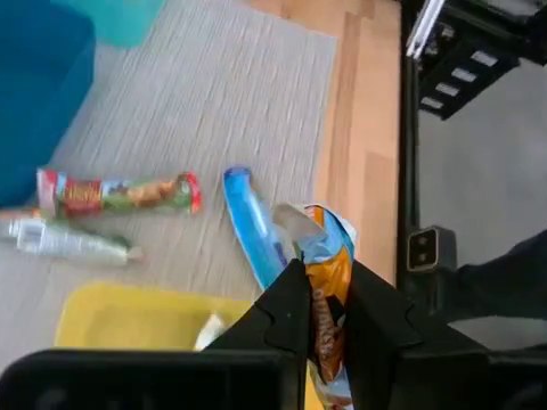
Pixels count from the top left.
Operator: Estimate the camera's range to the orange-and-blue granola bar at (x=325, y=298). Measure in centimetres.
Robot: ~8.5 centimetres
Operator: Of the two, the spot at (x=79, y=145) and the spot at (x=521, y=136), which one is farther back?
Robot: the spot at (x=521, y=136)
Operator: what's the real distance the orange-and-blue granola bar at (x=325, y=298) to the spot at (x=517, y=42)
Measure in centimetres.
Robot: ~73.9 centimetres
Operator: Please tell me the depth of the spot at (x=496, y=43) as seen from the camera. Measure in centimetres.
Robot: ~62.4 centimetres
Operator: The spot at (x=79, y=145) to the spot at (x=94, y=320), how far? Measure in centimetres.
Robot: ~16.6 centimetres
